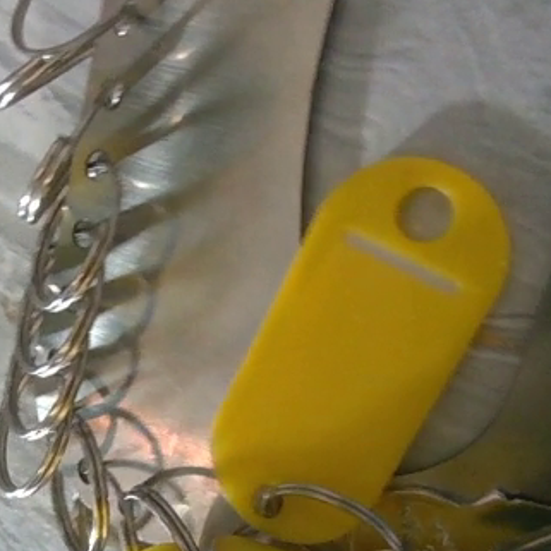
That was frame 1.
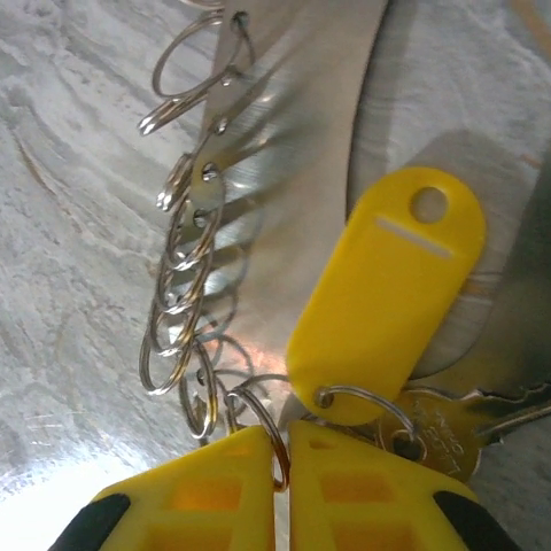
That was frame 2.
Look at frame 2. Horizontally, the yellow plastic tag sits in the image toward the right.
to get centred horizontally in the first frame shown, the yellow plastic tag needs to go left.
